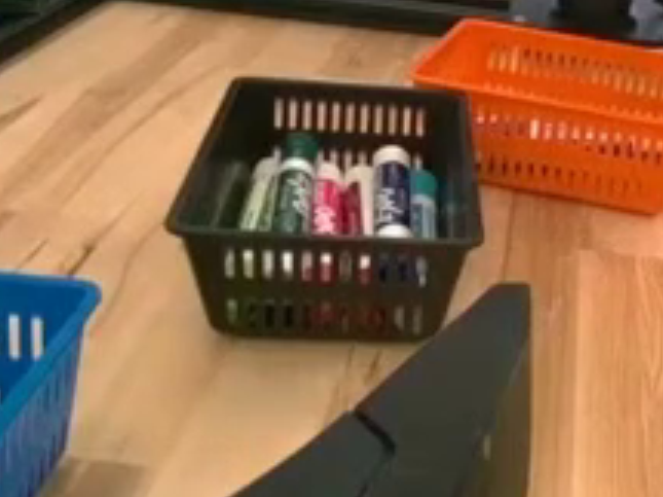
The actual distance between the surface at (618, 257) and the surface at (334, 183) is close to 137 mm.
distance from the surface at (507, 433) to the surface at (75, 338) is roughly 261 mm
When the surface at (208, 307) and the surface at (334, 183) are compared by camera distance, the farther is the surface at (334, 183).
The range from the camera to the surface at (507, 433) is 83 mm.
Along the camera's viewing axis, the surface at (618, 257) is 459 mm out.
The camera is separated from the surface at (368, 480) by 67 mm.
